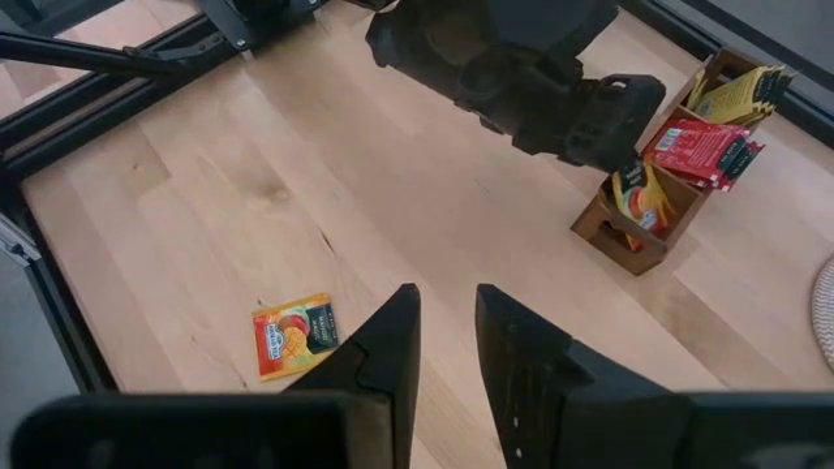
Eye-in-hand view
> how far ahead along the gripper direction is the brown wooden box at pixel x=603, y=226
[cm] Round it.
28
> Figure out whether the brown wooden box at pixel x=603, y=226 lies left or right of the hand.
right
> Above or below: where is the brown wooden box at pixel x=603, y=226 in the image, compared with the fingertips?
above
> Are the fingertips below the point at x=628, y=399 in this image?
no
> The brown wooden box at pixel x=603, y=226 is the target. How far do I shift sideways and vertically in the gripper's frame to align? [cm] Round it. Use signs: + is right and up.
(16, -8)
